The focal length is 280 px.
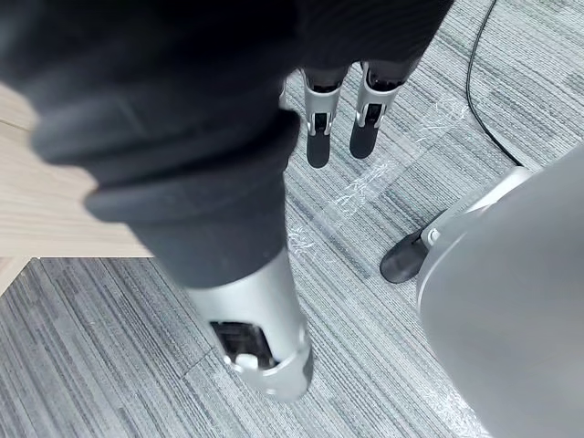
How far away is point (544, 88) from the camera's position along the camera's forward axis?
49.6 centimetres

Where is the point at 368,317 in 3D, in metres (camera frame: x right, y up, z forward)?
(0.166, -0.175, 0.547)

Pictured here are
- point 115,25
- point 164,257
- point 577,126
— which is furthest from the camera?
point 577,126

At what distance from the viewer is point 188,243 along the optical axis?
6.4cm

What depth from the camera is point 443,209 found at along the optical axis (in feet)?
1.727

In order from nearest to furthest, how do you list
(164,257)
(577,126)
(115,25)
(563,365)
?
(115,25) < (164,257) < (563,365) < (577,126)

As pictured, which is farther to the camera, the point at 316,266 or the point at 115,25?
the point at 316,266

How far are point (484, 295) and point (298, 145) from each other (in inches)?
20.73

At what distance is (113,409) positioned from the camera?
2.293 feet

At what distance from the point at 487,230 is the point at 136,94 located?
0.164m

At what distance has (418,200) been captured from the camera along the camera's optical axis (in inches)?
21.23

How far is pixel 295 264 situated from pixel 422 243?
25.2 cm

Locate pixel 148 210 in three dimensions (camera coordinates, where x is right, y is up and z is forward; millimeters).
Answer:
(-30, 4, 60)

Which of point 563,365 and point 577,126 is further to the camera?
point 577,126

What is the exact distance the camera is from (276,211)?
60 mm

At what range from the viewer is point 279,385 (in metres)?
0.100

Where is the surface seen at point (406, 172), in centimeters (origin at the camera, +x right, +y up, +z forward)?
(24.3, 11.4, 55.0)

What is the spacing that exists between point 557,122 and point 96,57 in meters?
0.702

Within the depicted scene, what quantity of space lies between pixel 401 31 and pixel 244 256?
2.74 inches

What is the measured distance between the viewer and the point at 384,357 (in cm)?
53.3

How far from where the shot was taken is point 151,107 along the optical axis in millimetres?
49

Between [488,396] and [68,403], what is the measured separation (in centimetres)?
99.8
